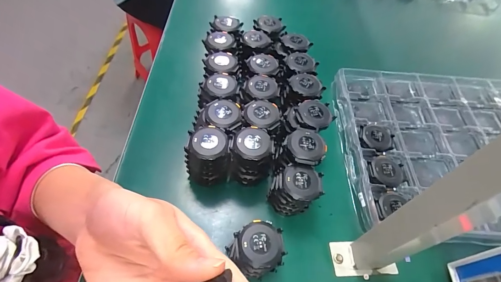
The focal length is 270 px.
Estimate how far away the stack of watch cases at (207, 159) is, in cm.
35.7
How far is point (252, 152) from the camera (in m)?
0.340
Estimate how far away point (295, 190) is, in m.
0.332
